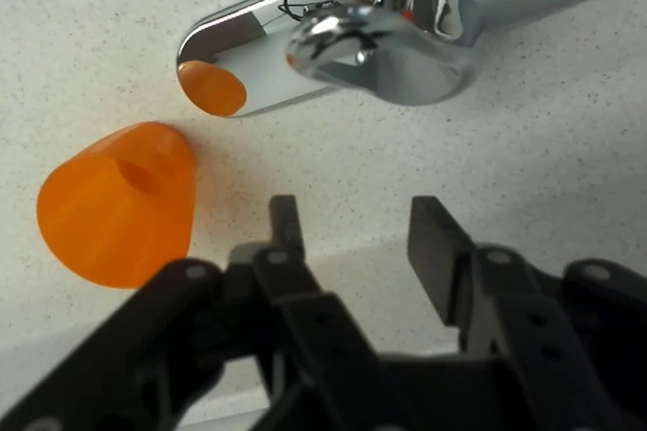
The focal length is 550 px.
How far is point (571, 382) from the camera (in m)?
0.080
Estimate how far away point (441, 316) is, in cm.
14.3
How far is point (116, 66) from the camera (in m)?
0.318
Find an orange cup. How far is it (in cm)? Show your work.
Location: (118, 213)
Edge pixels: (54, 255), (196, 163)
Span in pixels = √((196 - 54)² + (255 - 163)²) = 169 px
True span ≈ 9.0 cm
Distance from the camera = focal length · true span / span in pixels = 550 · 9.0 / 169 = 29.3 cm
